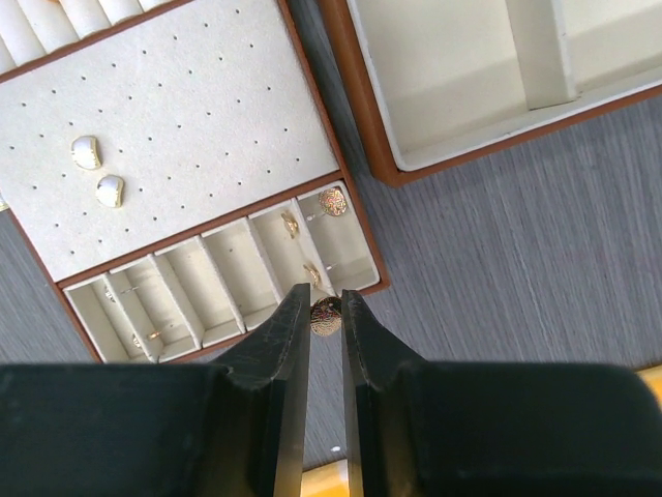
From this vantage point, how far off is the small round gold stud @ <327, 316>? Roughly is fine. Say it as you would aloud.
=> Fifteen centimetres
From this vantage point, how far off is the brown tray @ <345, 240>? Roughly is fine. Say it as you would aloud.
=> Twenty-one centimetres
From this vantage point, how far off is point <574, 56>? Roughly is fine. Say it as you would aloud.
=> Nineteen centimetres
From this vantage point, how far off is point <215, 310>? Roughly is fine. Say it as you would aloud.
=> Twenty-two centimetres
